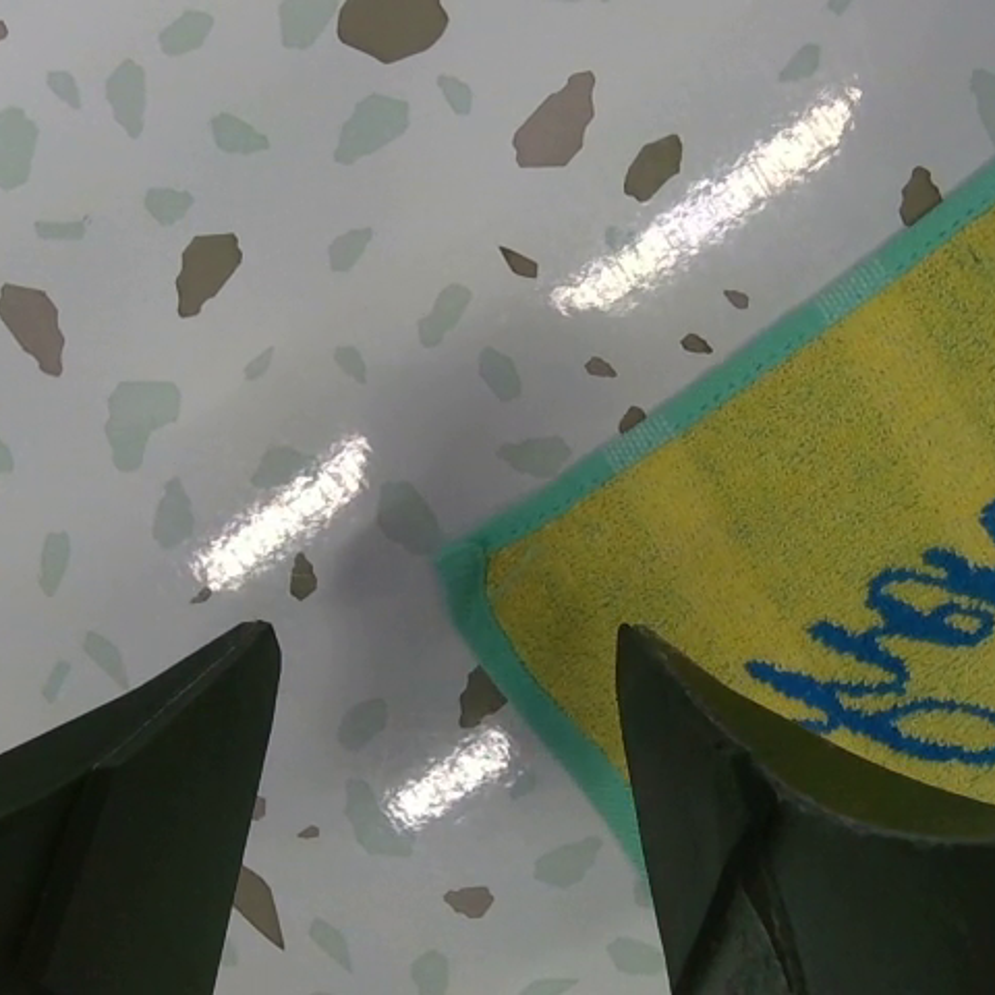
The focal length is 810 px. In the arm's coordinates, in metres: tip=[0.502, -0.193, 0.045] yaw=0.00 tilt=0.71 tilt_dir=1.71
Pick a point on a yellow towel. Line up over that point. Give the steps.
Yellow towel: at (877, 519)
Spot straight below the gripper: (462, 600)
Error right in the picture ≈ 0.085 m
Error up in the picture ≈ 0.020 m
Picture right, in the arm's axes = (cos(yaw), sin(yaw)) = (cos(0.00), sin(0.00)) = (1.000, 0.000)
Picture up, in the arm's axes = (-sin(yaw), cos(yaw)) = (0.000, 1.000)
Move = error right × picture right + error up × picture up = 0.085 × (1.000, 0.000) + 0.020 × (0.000, 1.000) = (0.085, 0.020) m
Target = tip + move = (0.502, -0.193) + (0.085, 0.020) = (0.587, -0.173) m
Distance to move = √(0.085² + 0.020²) = 0.087 m
Lined up before moving (within 0.02 m)? 0.087 ≥ 0.02, so no
